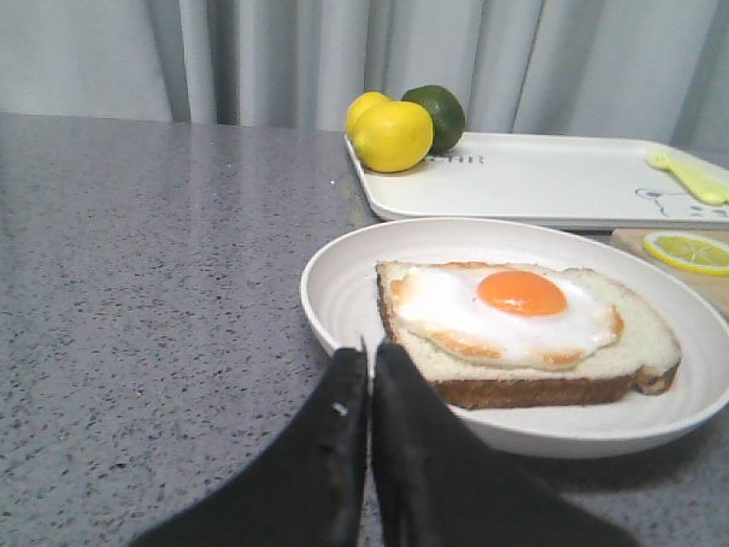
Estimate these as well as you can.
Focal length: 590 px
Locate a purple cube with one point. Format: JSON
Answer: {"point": null}
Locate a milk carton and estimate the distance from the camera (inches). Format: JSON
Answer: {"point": null, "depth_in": null}
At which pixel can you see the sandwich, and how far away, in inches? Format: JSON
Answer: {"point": [527, 334], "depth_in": 10.2}
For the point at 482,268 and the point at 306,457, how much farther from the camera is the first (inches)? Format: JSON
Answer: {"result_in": 9.3}
